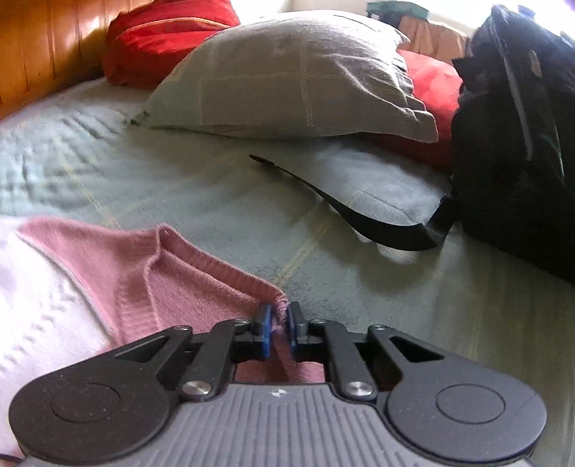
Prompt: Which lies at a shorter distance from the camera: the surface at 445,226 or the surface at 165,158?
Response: The surface at 445,226

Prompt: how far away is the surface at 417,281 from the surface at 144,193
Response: Approximately 25.7 centimetres

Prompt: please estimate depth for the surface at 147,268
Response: Approximately 16.1 centimetres

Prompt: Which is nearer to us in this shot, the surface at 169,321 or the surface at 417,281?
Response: The surface at 169,321

